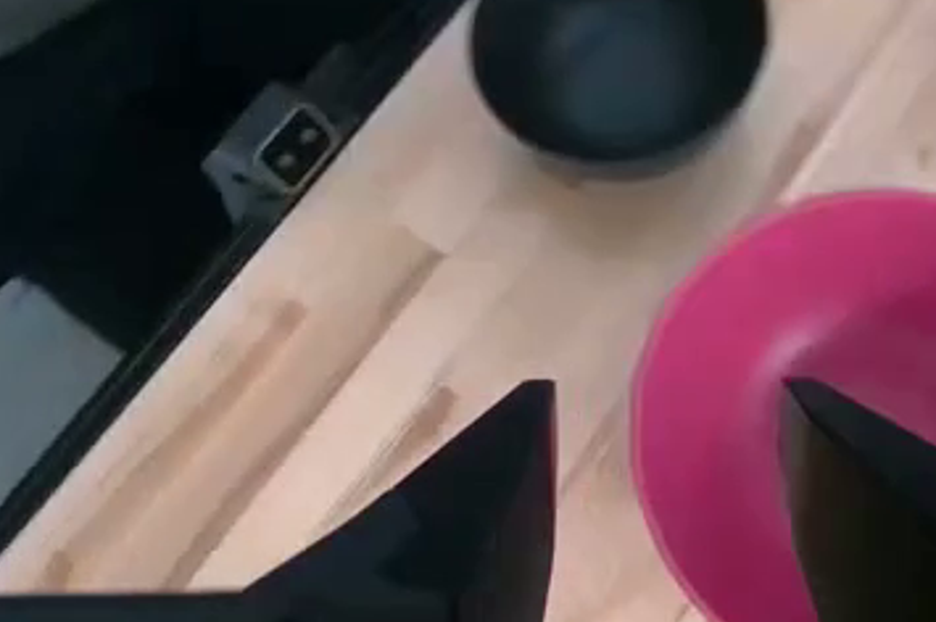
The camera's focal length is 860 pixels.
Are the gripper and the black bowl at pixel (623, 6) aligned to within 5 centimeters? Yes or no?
yes
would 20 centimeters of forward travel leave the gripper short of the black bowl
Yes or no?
yes
